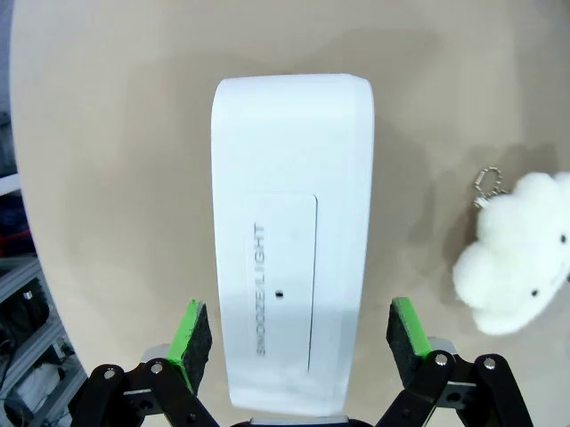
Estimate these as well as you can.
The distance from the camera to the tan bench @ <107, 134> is 6.1 inches.
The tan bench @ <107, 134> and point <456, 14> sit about 7.9 inches from each other.
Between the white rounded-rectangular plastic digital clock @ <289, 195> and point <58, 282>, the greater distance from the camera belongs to point <58, 282>.
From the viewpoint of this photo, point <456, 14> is 5.2 inches away.
